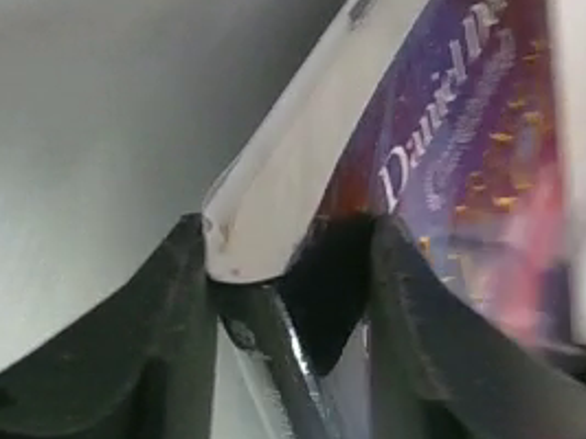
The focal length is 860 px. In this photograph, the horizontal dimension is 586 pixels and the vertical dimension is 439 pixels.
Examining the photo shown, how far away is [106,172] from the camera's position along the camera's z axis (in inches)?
6.53

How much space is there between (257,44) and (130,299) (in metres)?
0.092

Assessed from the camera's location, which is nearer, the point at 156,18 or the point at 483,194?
the point at 156,18

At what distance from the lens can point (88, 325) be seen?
0.097 metres

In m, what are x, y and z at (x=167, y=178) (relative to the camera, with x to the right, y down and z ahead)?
(-0.026, -0.009, 0.181)

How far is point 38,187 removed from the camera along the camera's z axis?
15.5 centimetres

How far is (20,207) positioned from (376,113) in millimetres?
67

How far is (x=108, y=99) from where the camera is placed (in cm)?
15.8

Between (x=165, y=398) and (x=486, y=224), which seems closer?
(x=165, y=398)

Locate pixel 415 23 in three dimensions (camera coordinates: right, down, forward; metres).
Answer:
(0.024, -0.039, 0.168)

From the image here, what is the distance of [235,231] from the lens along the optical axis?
0.138m

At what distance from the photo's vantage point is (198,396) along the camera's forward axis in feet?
0.360

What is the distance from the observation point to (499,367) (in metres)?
0.085

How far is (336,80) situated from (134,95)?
0.127 ft

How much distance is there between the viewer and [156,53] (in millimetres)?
161

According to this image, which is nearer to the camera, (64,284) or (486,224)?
(64,284)

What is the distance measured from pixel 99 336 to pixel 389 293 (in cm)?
3.6

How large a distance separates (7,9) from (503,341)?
0.091m

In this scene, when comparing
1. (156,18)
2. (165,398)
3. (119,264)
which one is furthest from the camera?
(119,264)

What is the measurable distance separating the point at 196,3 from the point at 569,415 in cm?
11.7

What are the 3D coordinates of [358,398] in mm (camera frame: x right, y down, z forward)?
(12, 32, 160)

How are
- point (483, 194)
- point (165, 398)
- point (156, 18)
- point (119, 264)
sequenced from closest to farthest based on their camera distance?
1. point (165, 398)
2. point (156, 18)
3. point (119, 264)
4. point (483, 194)

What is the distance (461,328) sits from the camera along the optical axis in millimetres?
95
